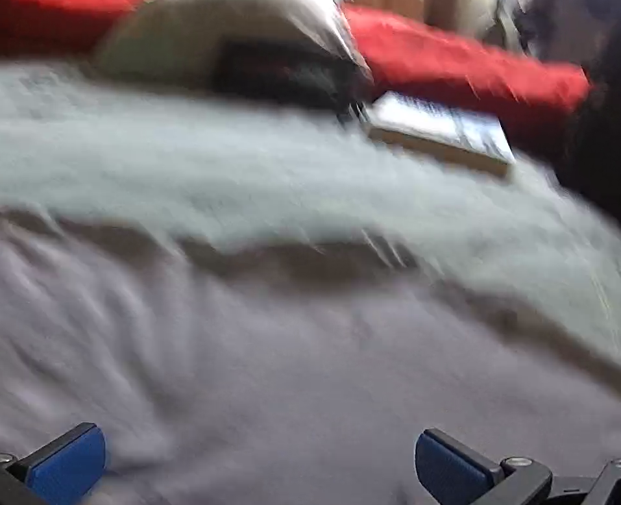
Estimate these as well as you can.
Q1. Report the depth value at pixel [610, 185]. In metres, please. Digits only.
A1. 0.585

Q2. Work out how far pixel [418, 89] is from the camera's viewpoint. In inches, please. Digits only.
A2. 31.3

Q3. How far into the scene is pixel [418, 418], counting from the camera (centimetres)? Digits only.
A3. 18.0

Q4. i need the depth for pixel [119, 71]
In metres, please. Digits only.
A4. 0.699

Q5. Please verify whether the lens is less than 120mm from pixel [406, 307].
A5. No

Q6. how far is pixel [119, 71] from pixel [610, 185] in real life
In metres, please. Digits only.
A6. 0.753

